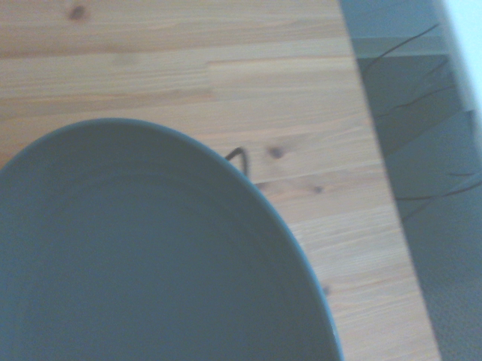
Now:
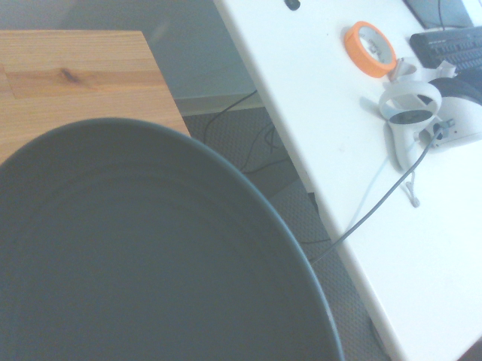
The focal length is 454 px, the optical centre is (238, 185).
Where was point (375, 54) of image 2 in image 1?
out of view
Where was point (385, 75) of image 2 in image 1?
out of view
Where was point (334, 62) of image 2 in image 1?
out of view
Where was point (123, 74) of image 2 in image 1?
out of view
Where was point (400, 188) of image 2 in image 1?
out of view
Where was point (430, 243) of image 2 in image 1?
out of view
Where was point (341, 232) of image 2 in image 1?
out of view
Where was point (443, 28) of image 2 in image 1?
out of view
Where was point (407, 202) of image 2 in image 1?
out of view
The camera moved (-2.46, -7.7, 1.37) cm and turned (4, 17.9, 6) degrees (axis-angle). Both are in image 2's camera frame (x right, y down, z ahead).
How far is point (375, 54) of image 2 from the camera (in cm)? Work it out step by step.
Same point in image 1: out of view, so can't triangulate
Depth by eye ≈ 85.2 cm
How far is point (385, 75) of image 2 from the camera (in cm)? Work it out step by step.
Same point in image 1: out of view, so can't triangulate
Depth by eye ≈ 85.3 cm
